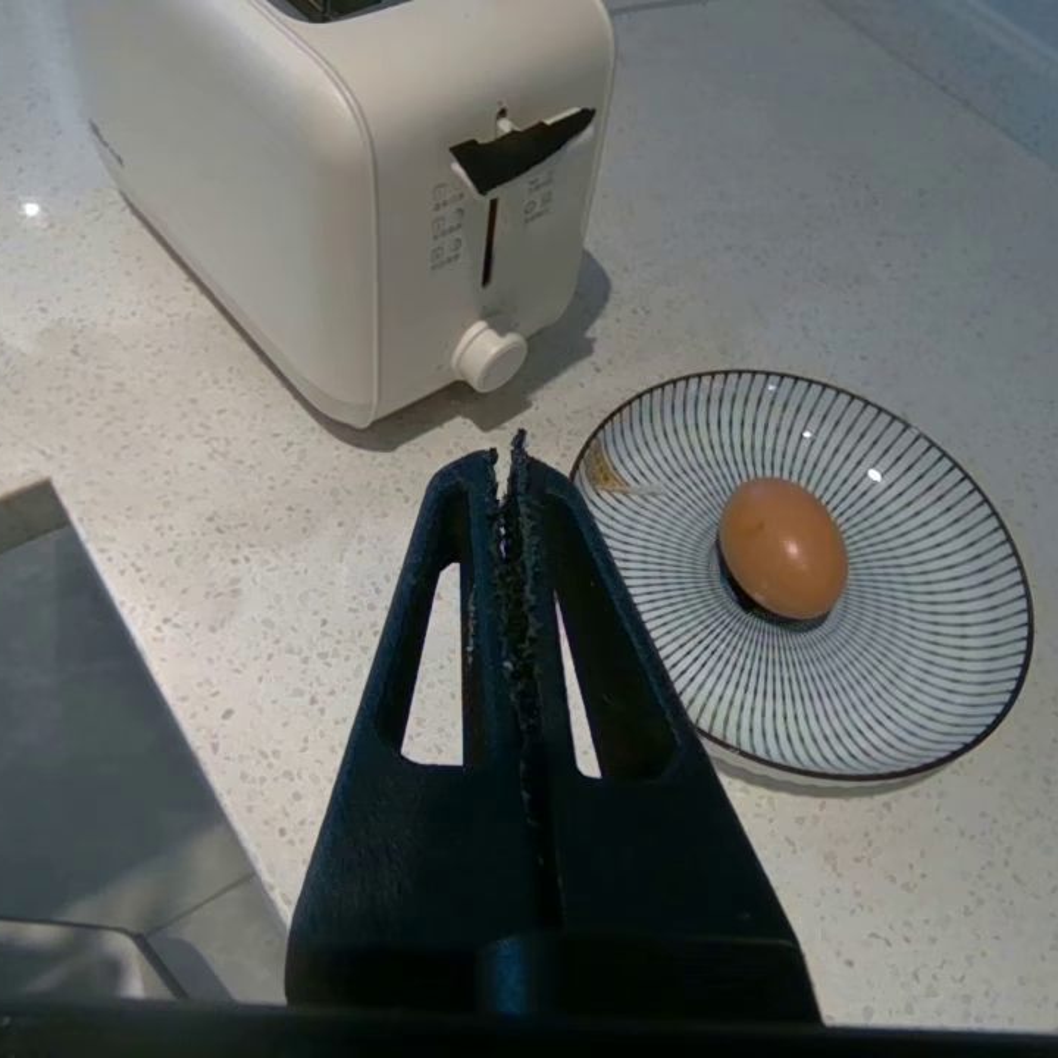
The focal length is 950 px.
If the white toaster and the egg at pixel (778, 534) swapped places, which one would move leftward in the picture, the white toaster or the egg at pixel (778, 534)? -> the egg
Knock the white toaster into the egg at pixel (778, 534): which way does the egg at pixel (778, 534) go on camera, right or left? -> right
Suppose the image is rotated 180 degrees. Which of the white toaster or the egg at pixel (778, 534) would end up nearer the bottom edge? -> the white toaster
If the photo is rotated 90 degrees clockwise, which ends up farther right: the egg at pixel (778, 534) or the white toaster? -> the white toaster
